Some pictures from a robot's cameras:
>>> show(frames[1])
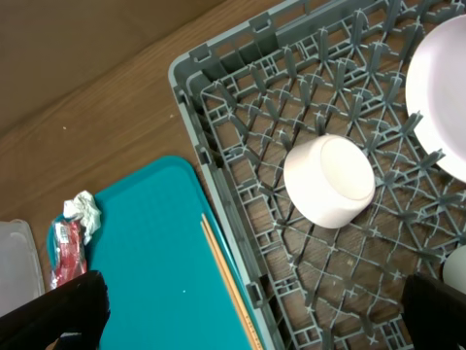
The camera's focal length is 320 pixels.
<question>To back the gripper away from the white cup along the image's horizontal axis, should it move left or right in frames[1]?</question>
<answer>Left</answer>
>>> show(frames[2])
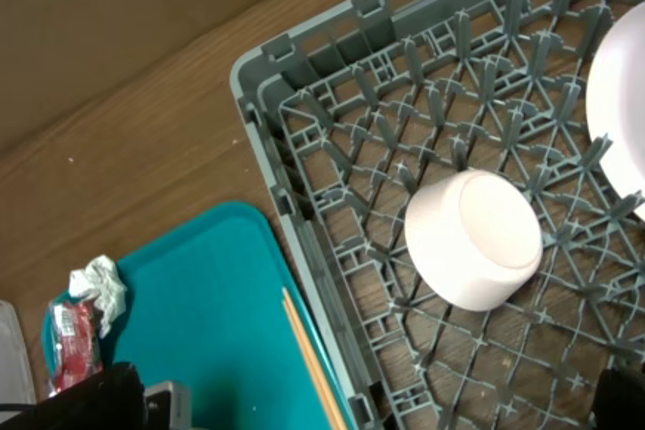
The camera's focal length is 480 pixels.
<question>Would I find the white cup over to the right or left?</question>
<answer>Right</answer>
